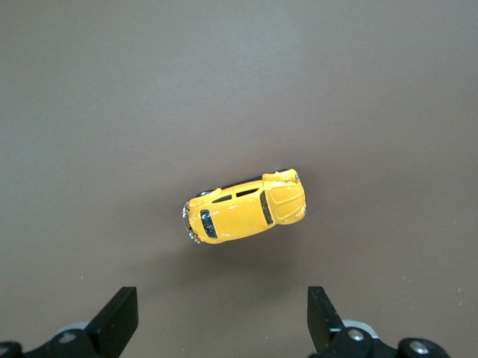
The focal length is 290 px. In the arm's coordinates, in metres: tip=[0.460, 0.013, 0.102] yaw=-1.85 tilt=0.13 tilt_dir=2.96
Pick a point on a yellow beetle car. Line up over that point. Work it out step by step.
Yellow beetle car: pixel (237, 210)
Where the gripper would land: (227, 236)
Gap right in the picture ~ 0.009 m
Gap up in the picture ~ 0.022 m
Picture right, in the arm's axes = (cos(yaw), sin(yaw)) = (cos(-1.85), sin(-1.85)) = (-0.276, -0.961)
Picture up, in the arm's axes = (-sin(yaw), cos(yaw)) = (0.961, -0.276)
Move = gap right * picture right + gap up * picture up = 0.009 * (-0.276, -0.961) + 0.022 * (0.961, -0.276) = (0.019, -0.015) m
Target = tip + move = (0.460, 0.013) + (0.019, -0.015) = (0.479, -0.002) m
Length of the move = sqrt(0.019**2 + (-0.015)**2) = 0.024 m
Lined up before the move (within 0.02 m)? 0.024 >= 0.02, so no
